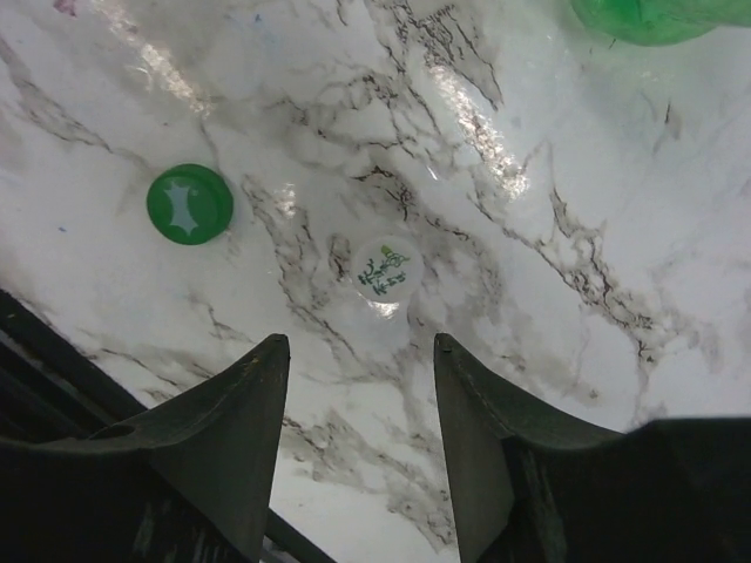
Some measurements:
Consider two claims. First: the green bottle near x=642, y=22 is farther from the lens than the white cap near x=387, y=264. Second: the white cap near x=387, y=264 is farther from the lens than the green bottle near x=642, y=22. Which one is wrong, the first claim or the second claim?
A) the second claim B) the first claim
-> B
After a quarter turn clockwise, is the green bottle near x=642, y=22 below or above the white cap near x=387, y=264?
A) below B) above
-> A
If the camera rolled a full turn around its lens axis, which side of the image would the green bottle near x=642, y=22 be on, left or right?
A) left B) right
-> B
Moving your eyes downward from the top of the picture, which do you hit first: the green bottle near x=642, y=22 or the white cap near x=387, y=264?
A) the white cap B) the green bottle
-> B
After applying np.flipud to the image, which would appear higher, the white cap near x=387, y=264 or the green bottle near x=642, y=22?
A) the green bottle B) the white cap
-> B
